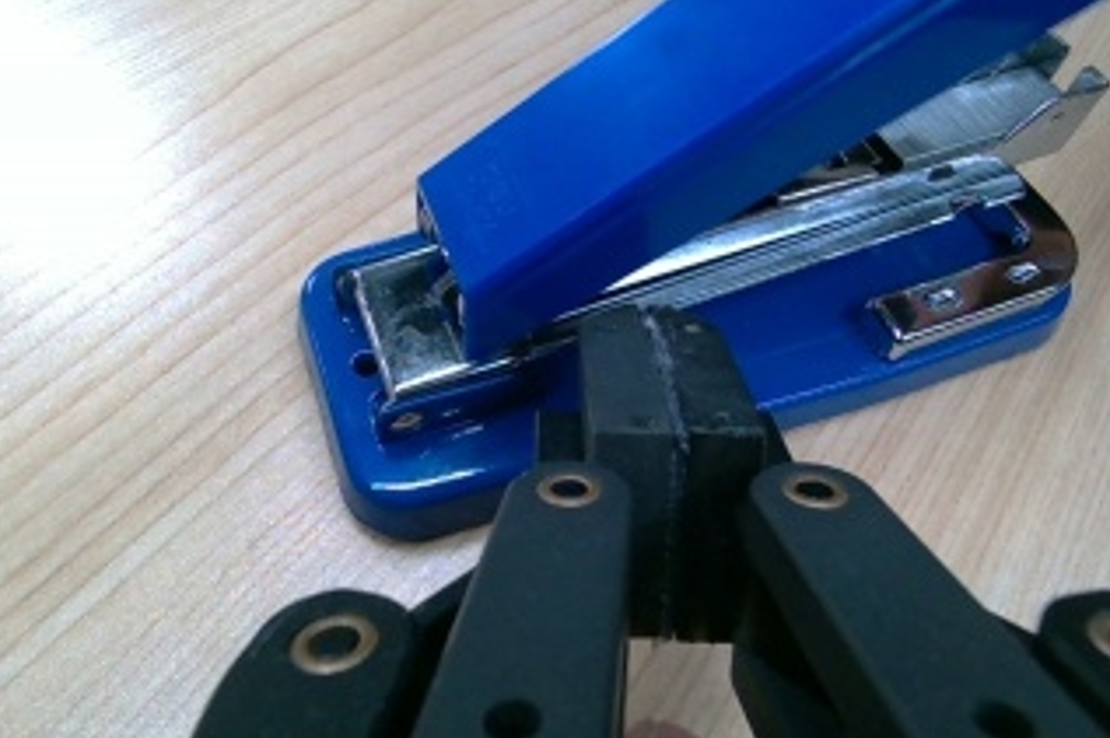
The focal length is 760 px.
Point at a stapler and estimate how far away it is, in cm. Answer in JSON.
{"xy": [751, 176], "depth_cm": 9.1}
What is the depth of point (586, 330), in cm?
8.7
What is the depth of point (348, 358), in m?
0.11
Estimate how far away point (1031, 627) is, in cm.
10.4
